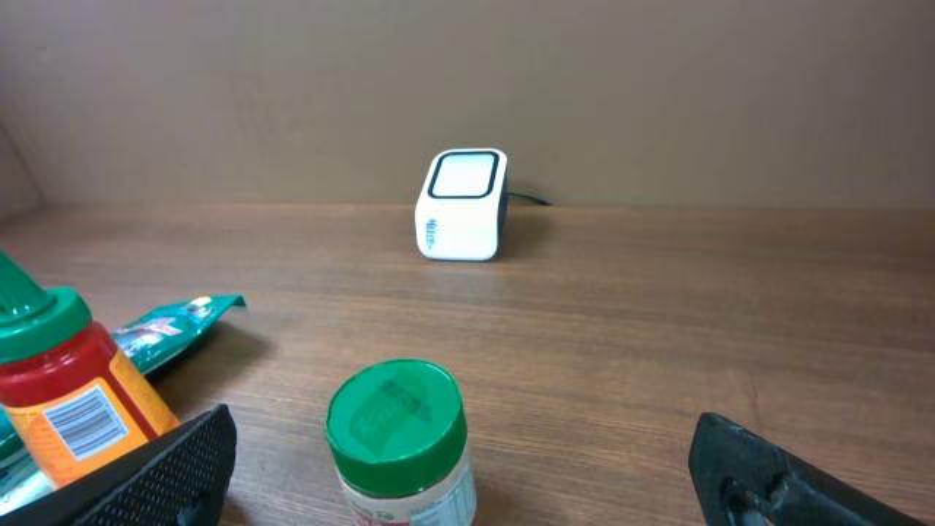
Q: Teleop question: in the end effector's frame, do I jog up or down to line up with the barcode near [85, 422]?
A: Down
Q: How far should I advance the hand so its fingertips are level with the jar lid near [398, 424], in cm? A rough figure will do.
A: 9 centimetres
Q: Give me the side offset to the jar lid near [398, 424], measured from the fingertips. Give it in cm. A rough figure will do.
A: Left: 3 centimetres
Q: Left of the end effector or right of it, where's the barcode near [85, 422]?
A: Left
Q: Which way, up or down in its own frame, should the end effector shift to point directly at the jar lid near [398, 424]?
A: Down
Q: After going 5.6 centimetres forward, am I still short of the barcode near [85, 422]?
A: Yes
